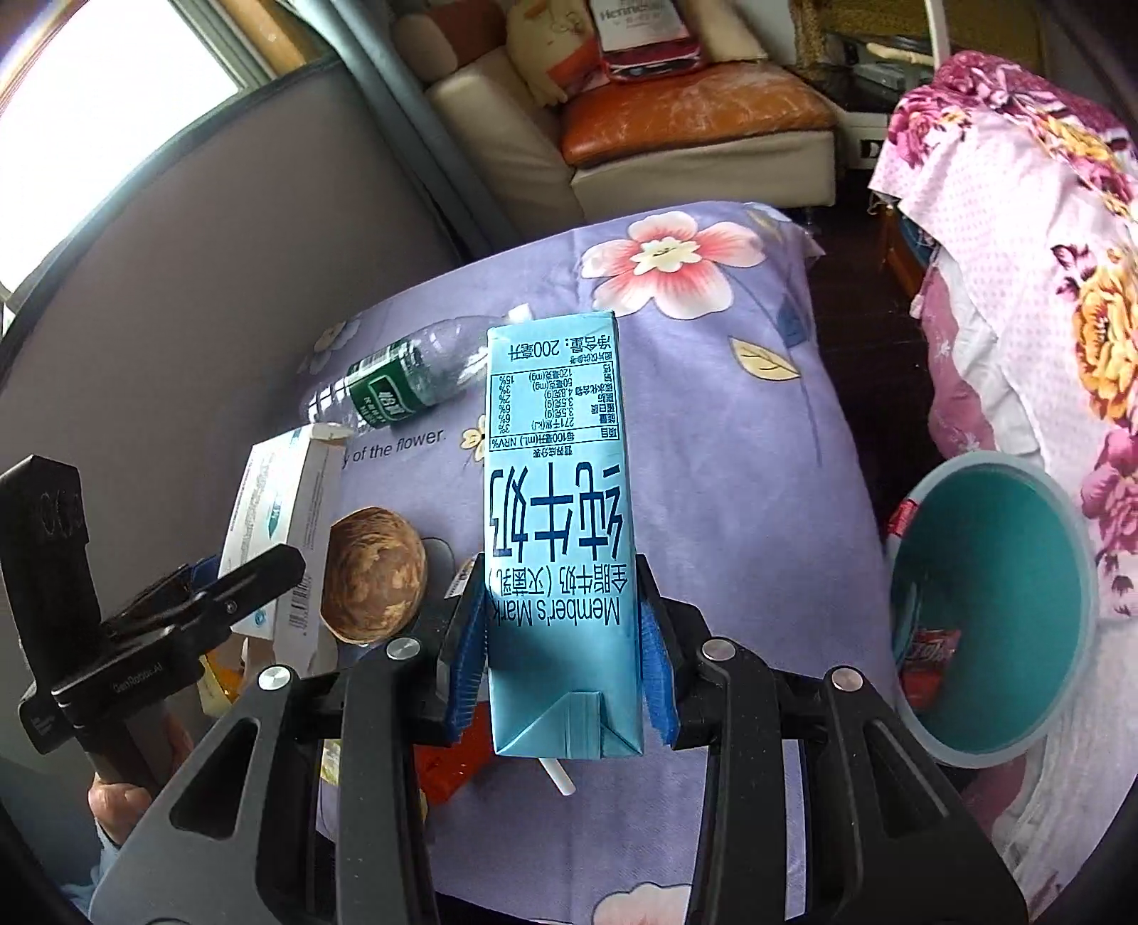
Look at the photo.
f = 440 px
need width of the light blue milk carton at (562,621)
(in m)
0.036m
